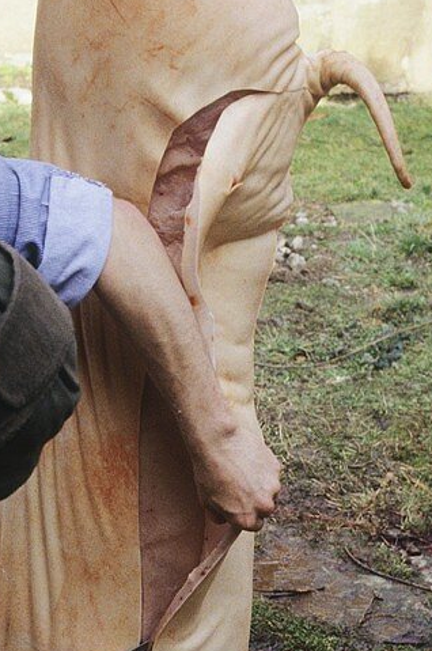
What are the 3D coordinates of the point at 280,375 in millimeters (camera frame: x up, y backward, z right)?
(-229, -6724, 291)

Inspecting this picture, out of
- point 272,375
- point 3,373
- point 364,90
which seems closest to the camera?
point 3,373

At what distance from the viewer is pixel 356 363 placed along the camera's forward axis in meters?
6.88

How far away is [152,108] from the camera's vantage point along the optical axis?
2.50 meters

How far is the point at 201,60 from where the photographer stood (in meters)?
2.49

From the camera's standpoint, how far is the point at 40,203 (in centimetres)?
224

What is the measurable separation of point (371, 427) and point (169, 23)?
3.87 m

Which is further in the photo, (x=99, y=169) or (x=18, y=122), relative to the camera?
(x=18, y=122)

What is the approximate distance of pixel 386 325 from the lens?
24.2 feet

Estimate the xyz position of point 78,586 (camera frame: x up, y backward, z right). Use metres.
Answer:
(-0.46, -2.59, -0.24)

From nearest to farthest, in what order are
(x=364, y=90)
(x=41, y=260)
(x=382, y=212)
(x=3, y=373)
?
(x=3, y=373) < (x=41, y=260) < (x=364, y=90) < (x=382, y=212)

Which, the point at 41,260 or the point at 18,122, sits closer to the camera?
the point at 41,260

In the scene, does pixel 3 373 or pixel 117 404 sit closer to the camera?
pixel 3 373

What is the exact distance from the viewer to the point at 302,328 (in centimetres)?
735

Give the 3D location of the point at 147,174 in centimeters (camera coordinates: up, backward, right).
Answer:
(25, -252, -12)

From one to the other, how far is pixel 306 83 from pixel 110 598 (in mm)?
969

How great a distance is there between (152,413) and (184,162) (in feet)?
1.43

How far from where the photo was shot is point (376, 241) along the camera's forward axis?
8754mm

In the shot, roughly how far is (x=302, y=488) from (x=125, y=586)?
121 inches

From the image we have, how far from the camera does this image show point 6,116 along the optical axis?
38.5 ft

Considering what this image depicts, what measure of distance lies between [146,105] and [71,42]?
162 millimetres

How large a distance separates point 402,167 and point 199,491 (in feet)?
2.35

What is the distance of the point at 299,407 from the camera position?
6.33 meters
